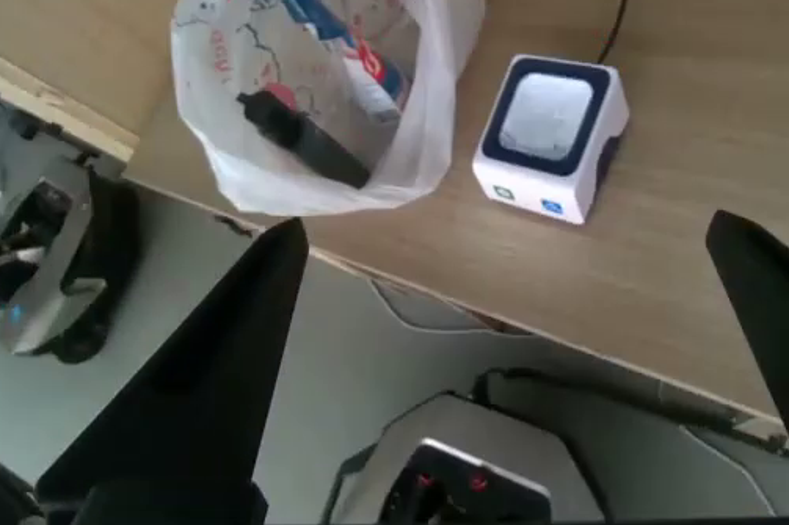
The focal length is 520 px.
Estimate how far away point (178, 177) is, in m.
0.655
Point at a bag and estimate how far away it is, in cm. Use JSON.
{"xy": [251, 47], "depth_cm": 48.9}
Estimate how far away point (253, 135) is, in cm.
44.4
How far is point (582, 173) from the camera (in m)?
0.387
